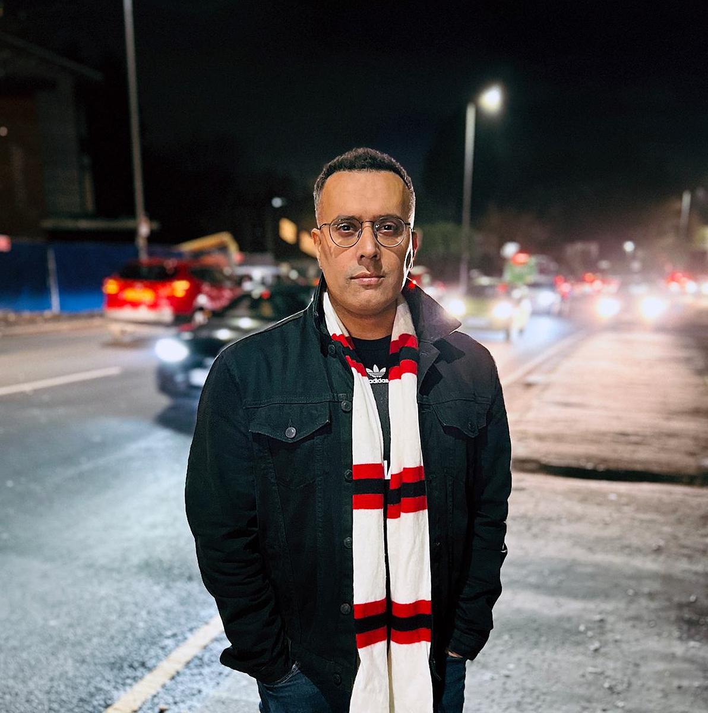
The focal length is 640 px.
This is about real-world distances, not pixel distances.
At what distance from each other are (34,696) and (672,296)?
3529cm

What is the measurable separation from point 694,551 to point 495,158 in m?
77.1

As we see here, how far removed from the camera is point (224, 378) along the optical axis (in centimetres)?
170

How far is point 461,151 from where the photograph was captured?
7156cm

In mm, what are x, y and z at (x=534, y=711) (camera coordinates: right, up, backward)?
(760, -1491, -2705)

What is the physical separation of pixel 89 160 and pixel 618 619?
38219 mm

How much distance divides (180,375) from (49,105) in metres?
29.8

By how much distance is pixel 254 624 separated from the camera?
1.68 m

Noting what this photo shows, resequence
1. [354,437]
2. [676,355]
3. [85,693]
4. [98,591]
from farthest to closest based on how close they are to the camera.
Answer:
[676,355], [98,591], [85,693], [354,437]

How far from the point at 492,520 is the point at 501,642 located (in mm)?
1657

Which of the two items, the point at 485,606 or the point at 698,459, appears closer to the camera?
the point at 485,606

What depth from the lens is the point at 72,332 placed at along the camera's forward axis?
17156mm

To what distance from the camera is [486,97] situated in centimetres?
2306

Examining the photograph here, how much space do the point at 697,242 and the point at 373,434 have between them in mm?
70456

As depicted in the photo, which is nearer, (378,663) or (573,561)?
(378,663)

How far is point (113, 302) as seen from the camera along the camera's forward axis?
13.8m

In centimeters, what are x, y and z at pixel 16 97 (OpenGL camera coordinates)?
(-1582, 1217, -3022)

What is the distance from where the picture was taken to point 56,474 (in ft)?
18.7

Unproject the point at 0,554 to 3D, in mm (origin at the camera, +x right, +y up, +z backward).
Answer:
(-2292, -1282, -4180)

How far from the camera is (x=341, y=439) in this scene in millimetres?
1682

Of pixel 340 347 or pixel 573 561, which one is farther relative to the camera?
pixel 573 561

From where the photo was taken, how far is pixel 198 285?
1374cm

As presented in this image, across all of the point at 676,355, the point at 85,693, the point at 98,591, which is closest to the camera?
the point at 85,693
